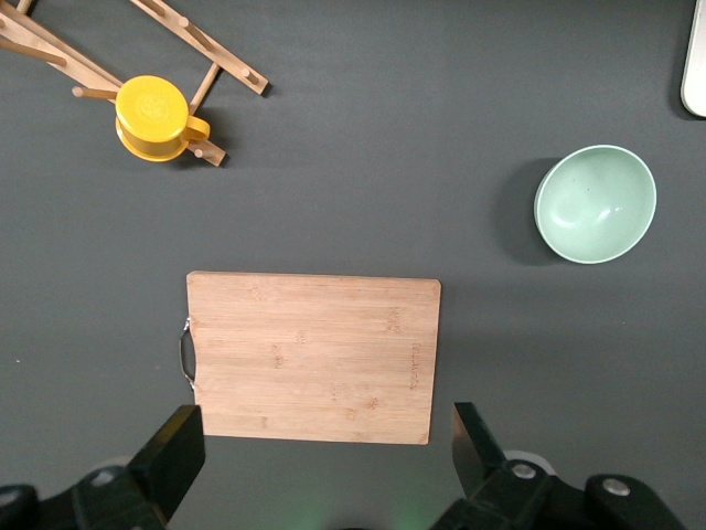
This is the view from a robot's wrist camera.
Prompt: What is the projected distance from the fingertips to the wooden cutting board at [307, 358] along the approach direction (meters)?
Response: around 0.407 meters

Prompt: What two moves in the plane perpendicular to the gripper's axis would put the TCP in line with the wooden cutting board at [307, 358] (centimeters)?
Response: left by 5.7 centimeters and down by 9.3 centimeters

